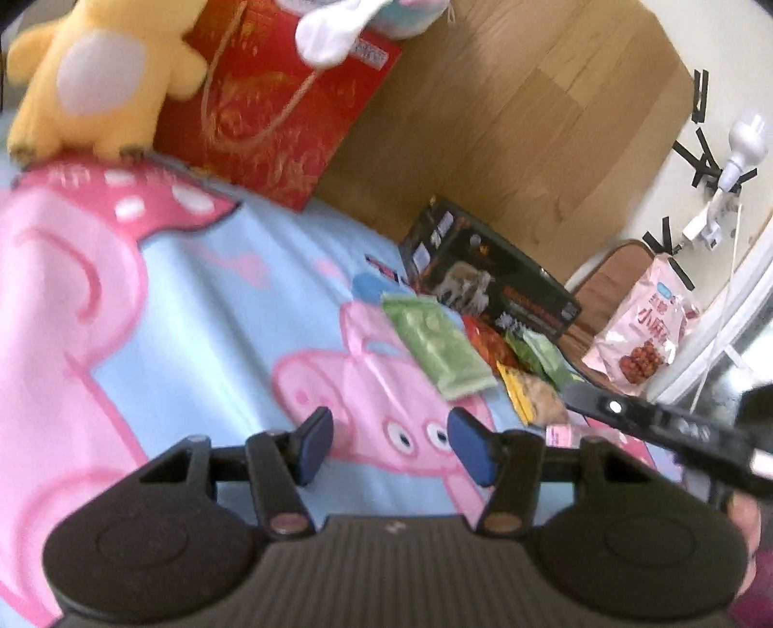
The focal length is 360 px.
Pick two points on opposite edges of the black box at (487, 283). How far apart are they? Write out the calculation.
Physical size ≈ 21.8 cm
Endpoints: (410, 229), (561, 335)
Apparent size = √((561 − 410)² + (335 − 229)²) = 184 px
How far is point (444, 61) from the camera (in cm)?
34.1
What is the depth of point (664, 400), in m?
0.675
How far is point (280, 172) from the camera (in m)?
0.309
